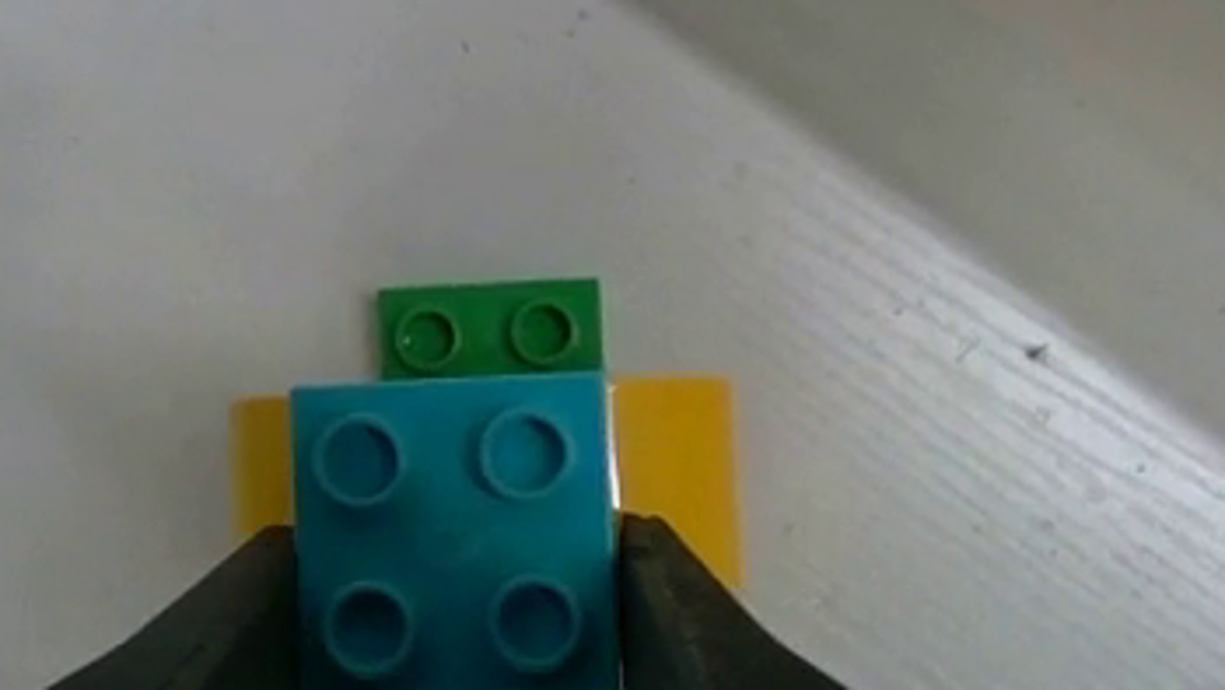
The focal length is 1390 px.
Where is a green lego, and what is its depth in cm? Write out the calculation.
Location: (449, 327)
Edges: (383, 334), (600, 324)
Span in the image = sqrt((600 - 383)**2 + (334 - 324)**2) = 217 px
True span ~ 3.0 cm
Distance = focal length * true span / span in the image = 1390 * 3.0 / 217 = 19.2 cm
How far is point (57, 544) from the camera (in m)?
0.206
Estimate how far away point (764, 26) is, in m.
0.201
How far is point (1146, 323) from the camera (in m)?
0.195
